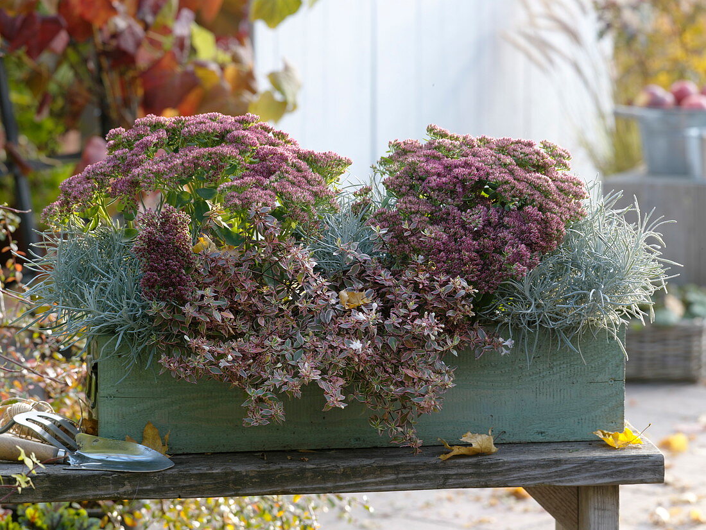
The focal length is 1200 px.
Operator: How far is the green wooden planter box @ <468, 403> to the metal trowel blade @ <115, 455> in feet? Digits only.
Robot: 1.3
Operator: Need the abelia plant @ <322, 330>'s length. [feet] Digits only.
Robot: 1.2
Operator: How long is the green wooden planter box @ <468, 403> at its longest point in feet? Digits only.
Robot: 2.0
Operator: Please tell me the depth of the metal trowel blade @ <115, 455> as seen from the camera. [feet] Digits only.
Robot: 4.3
